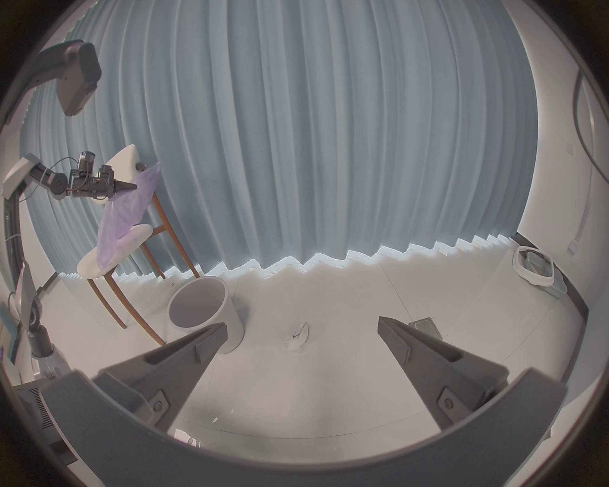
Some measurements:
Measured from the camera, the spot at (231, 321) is 509 mm away.
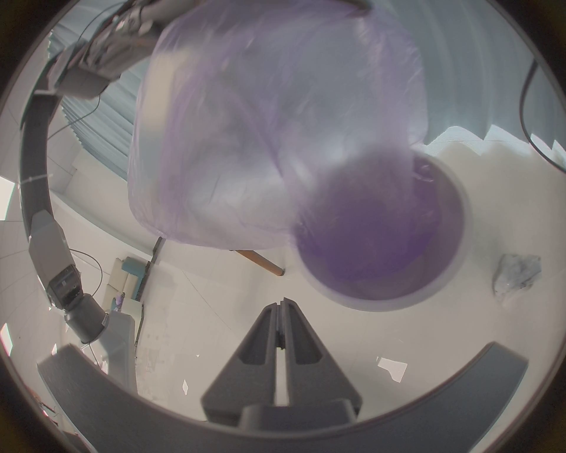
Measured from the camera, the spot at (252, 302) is 525 mm away.
